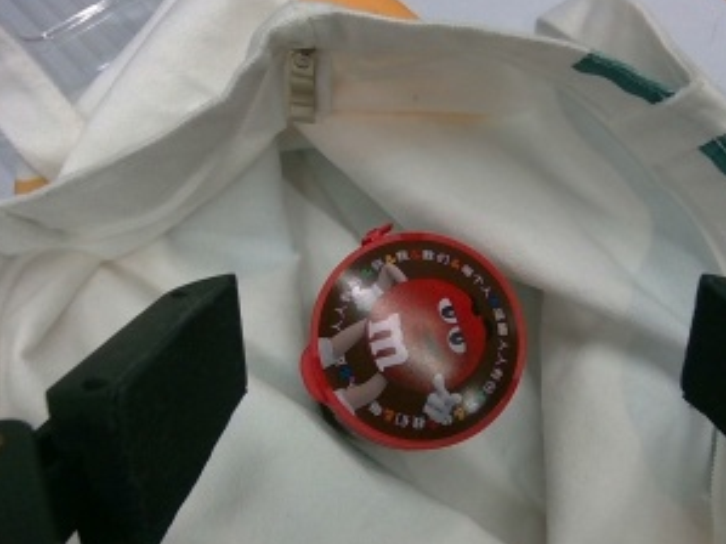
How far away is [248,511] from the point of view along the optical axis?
170mm

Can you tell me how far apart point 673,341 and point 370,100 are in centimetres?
13.6

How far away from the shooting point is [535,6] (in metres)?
0.29

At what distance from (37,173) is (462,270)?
0.497 feet

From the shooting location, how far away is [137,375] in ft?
0.22

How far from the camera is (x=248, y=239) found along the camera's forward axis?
0.693 ft

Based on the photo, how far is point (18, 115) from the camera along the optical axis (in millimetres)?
186

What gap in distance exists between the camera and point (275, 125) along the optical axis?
7.24 inches

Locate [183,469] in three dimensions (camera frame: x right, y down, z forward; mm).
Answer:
(-25, 28, 77)

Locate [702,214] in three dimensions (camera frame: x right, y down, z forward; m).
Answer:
(0.122, -0.020, 0.176)

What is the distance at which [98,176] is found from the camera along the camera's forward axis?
0.15 meters

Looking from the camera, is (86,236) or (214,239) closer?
(86,236)

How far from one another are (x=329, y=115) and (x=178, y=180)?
2.24 inches

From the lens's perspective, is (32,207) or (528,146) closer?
(32,207)

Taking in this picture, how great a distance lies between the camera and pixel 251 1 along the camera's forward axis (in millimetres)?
175

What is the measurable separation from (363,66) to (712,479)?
0.18m

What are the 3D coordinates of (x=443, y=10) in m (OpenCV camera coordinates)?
(0.044, -0.141, 0.279)

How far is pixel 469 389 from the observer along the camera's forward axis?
0.15m

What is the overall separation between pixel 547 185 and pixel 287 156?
0.374 feet

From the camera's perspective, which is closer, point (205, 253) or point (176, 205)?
point (176, 205)

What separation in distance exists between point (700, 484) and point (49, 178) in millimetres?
249
